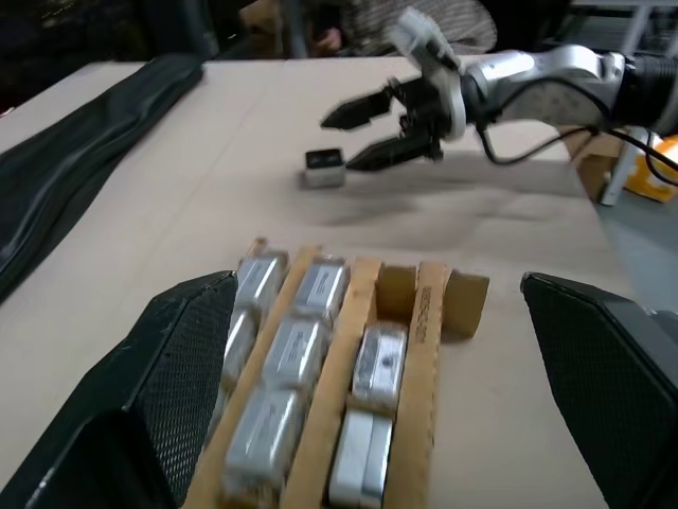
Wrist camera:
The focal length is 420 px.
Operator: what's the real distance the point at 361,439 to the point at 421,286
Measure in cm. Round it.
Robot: 11 cm
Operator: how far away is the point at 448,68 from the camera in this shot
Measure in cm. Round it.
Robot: 33 cm
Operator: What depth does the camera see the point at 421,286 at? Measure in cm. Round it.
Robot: 27 cm
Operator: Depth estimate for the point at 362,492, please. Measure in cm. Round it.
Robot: 18 cm
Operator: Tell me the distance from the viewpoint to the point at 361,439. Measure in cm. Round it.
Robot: 19 cm
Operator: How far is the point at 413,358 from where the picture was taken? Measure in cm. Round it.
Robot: 23 cm
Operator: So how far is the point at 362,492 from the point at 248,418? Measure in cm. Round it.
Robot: 6 cm
